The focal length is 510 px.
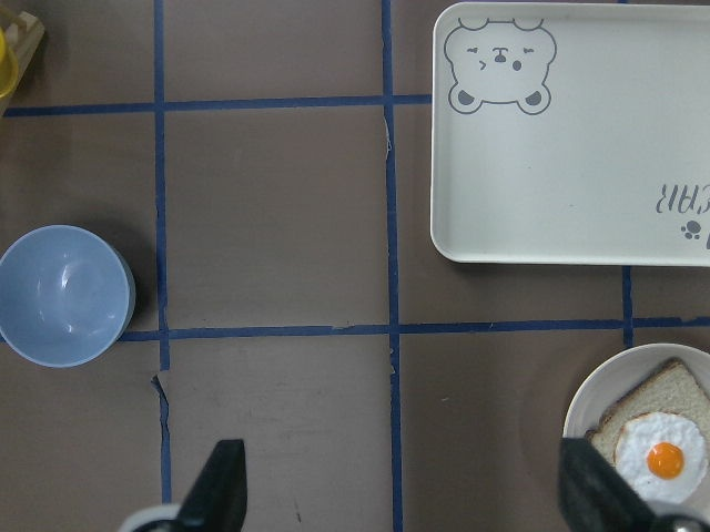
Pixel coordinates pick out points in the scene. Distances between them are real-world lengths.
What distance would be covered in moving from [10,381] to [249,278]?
0.273 meters

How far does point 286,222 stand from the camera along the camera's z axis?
535mm

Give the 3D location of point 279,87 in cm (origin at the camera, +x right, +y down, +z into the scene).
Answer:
(-8.2, -18.9, 53.6)

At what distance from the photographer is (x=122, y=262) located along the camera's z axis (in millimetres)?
493

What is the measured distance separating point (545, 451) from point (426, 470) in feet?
0.405

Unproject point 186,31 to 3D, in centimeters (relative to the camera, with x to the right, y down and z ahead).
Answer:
(-17.9, -24.8, 53.8)

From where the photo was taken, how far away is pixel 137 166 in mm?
538

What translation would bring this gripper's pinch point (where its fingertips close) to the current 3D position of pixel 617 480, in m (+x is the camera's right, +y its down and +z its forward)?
(0.048, -0.008, -0.041)

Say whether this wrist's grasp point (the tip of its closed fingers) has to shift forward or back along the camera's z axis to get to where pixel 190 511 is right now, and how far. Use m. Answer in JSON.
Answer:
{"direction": "back", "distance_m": 0.049}

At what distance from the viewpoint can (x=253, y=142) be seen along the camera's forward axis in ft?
1.759

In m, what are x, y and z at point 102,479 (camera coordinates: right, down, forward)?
(-0.266, 0.220, 0.535)

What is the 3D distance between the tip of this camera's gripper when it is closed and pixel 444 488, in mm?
413

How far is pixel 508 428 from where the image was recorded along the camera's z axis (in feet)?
1.736

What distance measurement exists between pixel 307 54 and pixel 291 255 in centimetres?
21.0

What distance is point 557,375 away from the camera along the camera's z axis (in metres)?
0.529

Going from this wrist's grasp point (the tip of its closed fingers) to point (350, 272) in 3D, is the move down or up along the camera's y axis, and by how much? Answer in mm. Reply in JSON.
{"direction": "up", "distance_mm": 53}

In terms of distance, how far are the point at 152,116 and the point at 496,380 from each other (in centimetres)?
45.1

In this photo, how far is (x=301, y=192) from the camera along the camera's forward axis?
535 mm

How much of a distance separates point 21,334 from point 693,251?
0.677 meters

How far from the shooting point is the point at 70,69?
54.0 centimetres

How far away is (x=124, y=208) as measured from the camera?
538 millimetres

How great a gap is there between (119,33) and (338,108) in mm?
245
